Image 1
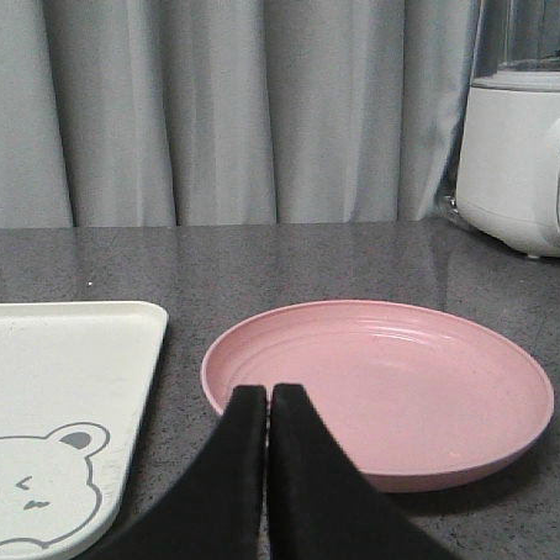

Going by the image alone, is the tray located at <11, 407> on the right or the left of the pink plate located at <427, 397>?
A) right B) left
B) left
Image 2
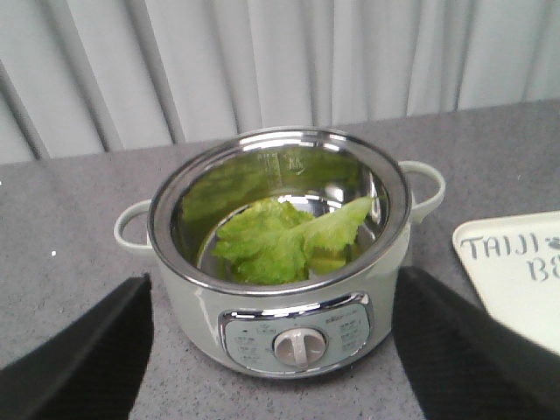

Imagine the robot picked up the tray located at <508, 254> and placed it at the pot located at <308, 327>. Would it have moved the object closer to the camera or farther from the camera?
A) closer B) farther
A) closer
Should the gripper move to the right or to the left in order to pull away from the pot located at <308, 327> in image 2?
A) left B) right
A) left
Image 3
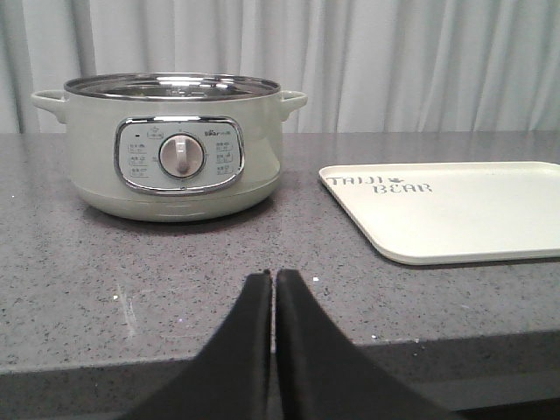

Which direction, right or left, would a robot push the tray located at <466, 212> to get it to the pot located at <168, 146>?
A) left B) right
A) left
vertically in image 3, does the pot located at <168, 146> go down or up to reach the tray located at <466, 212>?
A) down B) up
A) down
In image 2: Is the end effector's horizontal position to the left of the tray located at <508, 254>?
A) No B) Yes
B) Yes
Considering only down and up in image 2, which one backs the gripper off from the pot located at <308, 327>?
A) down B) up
B) up
